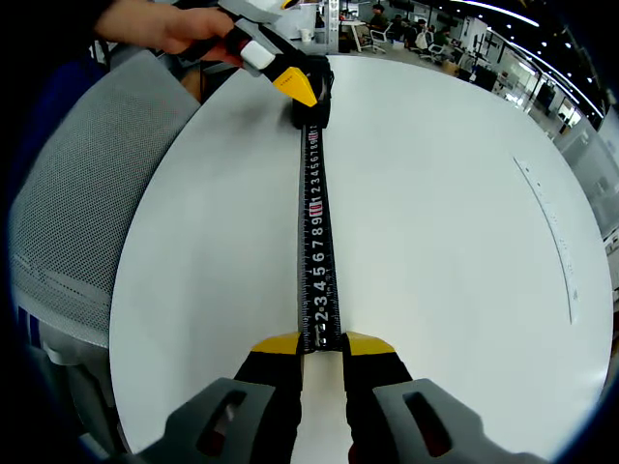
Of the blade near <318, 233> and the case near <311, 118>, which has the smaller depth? the blade
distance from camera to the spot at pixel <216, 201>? roughly 18.1 cm
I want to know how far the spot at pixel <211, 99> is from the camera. roughly 30.8 cm
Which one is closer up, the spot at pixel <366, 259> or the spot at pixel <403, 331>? the spot at pixel <403, 331>
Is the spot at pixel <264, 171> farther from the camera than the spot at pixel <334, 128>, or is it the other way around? the spot at pixel <334, 128>
